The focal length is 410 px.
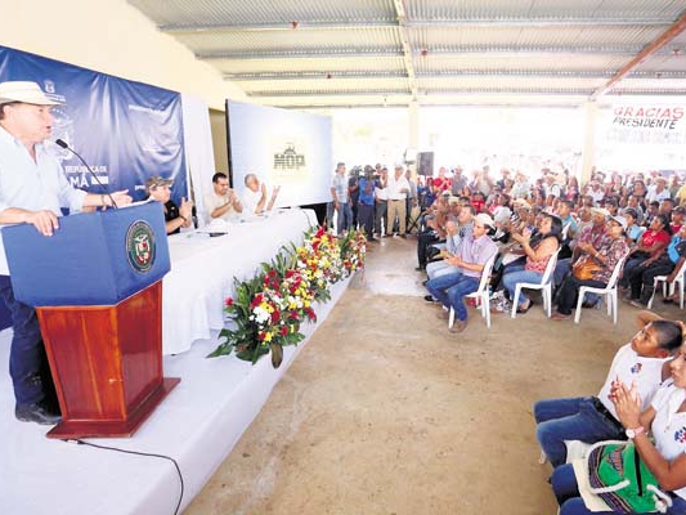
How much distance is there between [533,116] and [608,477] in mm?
14717

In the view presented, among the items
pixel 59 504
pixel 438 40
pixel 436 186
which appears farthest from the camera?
pixel 436 186

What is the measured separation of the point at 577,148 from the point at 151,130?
1255 cm

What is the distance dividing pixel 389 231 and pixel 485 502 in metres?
7.73

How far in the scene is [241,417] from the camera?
2399mm

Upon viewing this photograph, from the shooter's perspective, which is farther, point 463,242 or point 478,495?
point 463,242

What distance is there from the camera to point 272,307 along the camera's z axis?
107 inches

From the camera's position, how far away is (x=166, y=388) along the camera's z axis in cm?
219

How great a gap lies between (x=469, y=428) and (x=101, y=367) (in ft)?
6.82

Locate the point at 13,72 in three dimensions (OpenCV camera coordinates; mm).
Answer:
(-2827, -1583, 3406)

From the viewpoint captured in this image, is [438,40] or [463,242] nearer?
[463,242]

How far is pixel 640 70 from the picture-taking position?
920 cm

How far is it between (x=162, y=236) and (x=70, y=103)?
3.20 meters

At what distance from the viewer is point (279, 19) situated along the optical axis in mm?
6653

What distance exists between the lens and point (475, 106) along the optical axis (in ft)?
38.6

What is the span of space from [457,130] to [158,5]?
38.3 feet

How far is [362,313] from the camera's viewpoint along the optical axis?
177 inches

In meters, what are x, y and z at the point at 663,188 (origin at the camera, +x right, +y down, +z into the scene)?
(7.15, -1.54, 9.37)

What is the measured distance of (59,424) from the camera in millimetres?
1840

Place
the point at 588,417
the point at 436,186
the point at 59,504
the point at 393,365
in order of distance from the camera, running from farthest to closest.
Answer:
the point at 436,186 → the point at 393,365 → the point at 588,417 → the point at 59,504

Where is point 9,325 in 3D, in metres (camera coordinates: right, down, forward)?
(-2.85, 0.58, 3.39)

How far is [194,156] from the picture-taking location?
21.3ft

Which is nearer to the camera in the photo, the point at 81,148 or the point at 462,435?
the point at 462,435
